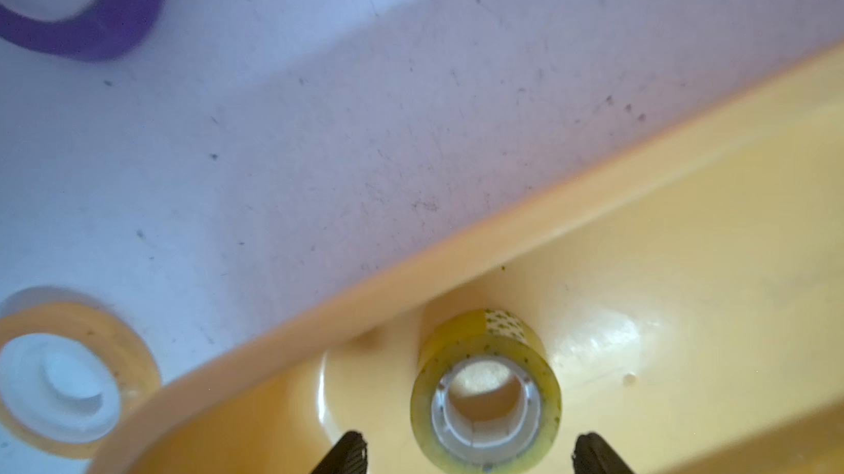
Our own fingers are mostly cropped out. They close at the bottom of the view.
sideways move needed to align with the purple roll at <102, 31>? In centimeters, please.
9.5 centimeters left

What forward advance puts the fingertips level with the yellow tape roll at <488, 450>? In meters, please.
0.013 meters

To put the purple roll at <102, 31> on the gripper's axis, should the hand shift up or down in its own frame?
up

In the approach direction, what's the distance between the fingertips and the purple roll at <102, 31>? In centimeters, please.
4.3 centimeters

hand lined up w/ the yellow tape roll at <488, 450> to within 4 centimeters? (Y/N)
Y

